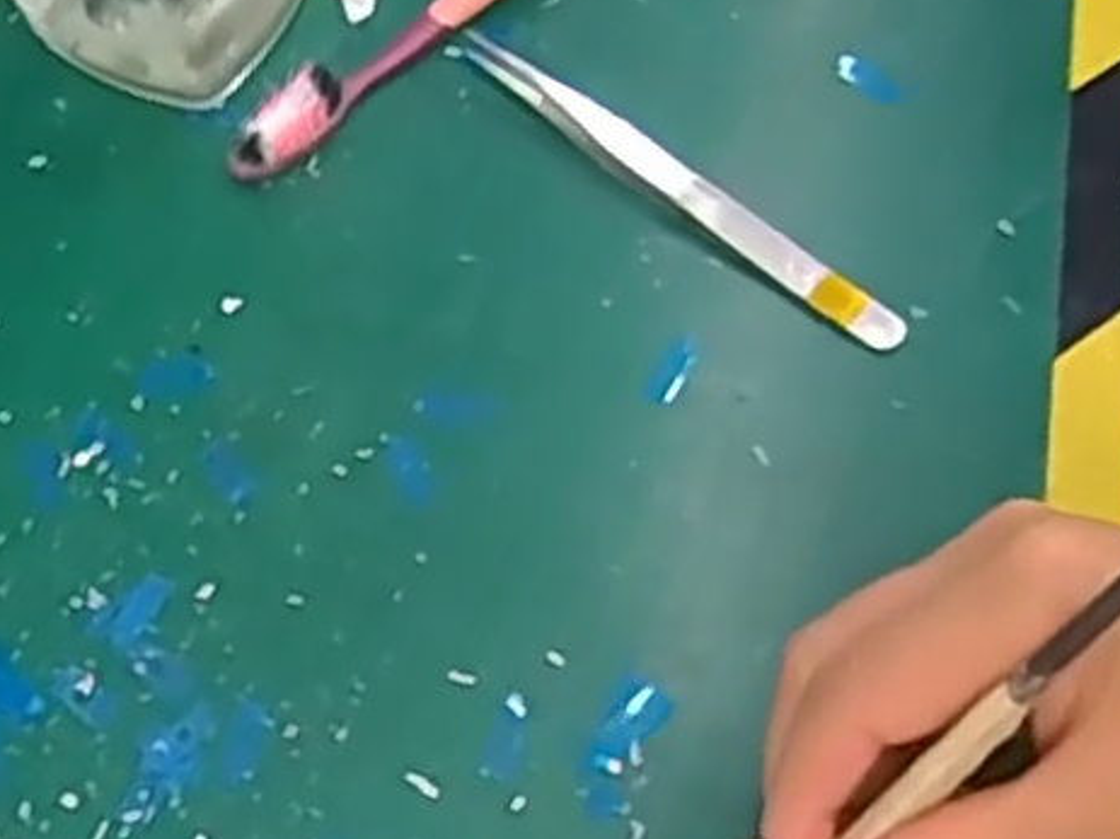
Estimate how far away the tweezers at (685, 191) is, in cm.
37.6
